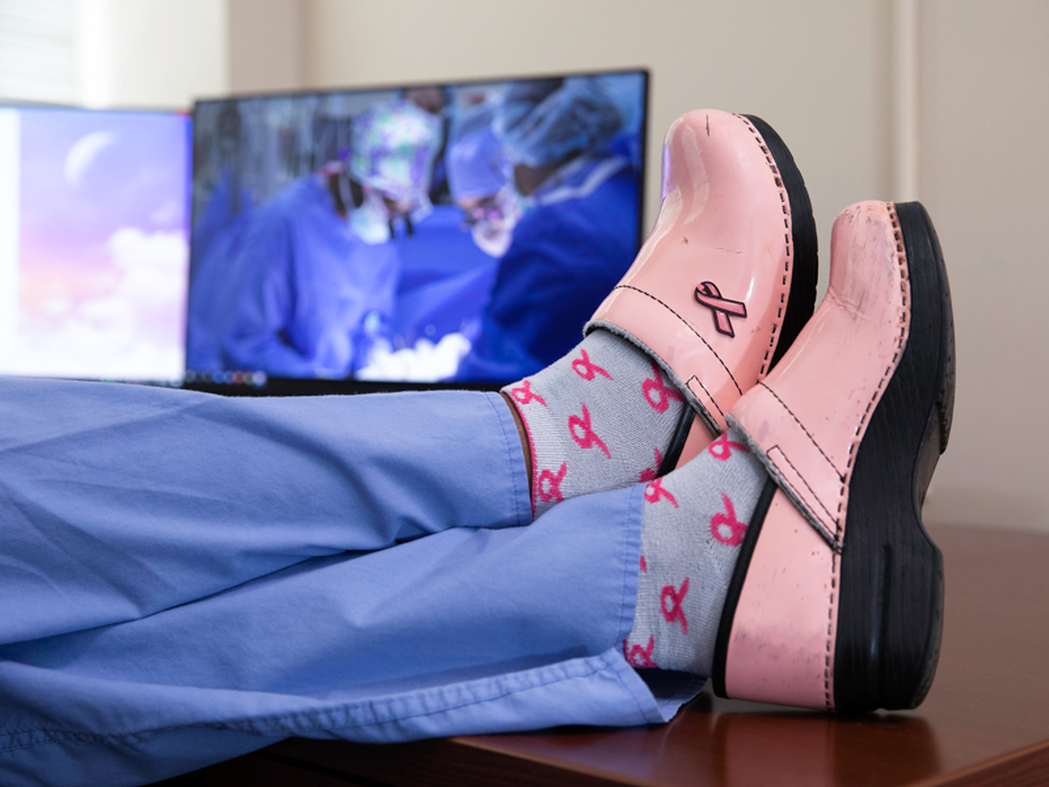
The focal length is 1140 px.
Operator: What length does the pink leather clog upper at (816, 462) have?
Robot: 24.7 cm.
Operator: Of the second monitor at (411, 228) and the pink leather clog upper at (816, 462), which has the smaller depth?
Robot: It's the pink leather clog upper.
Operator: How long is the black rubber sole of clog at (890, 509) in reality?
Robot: It's about 23.3 cm long.
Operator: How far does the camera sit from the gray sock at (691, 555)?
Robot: Close to 54.3 cm.
